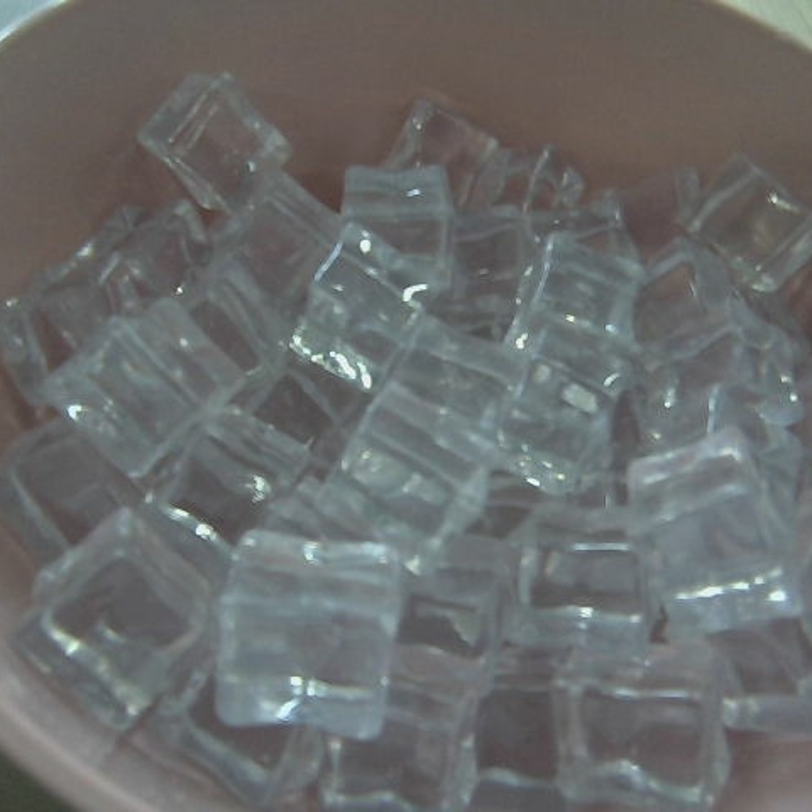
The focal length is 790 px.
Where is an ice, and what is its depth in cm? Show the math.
Position in the image: (205, 131)
Edges: (178, 176), (251, 106)
Span in the image = sqrt((251 - 178)^2 + (176 - 106)^2) = 101 px
Actual span ≈ 2.4 cm
Depth = focal length * actual span / span in the image = 790 * 2.4 / 101 = 18.8 cm
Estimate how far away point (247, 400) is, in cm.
15.4
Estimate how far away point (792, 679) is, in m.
0.133
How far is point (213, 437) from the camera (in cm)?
14.6
